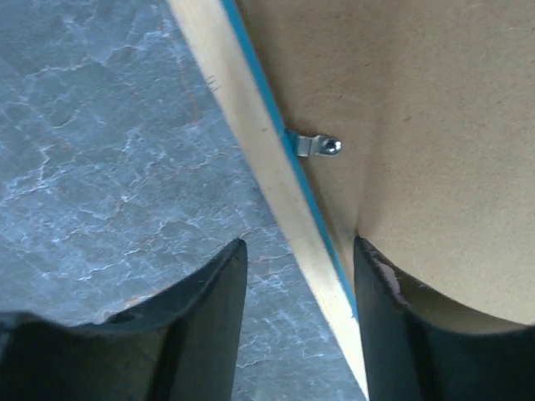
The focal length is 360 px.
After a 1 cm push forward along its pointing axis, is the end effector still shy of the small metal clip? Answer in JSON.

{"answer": true}

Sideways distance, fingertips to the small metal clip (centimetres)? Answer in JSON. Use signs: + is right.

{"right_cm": 0.9}

